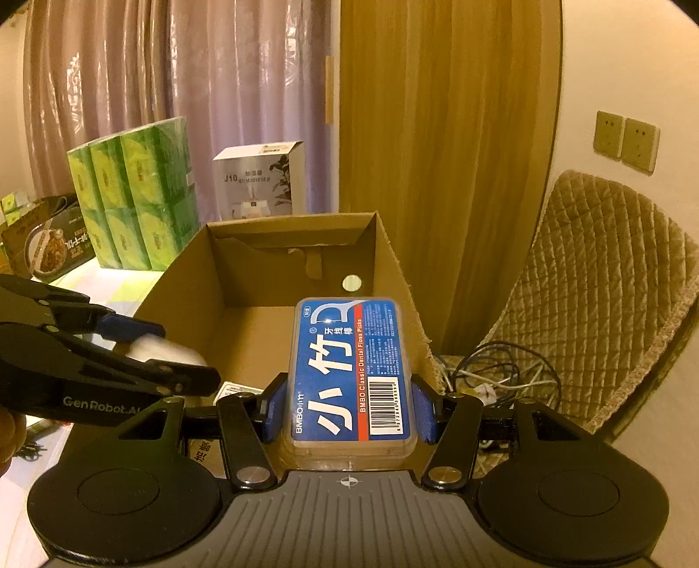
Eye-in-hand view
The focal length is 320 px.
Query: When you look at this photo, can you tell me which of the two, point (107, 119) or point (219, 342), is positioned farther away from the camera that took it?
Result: point (107, 119)
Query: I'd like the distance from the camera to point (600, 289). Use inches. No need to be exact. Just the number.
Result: 17
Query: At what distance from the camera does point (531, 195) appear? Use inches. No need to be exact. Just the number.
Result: 26
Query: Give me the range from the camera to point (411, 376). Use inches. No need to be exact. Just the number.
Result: 5
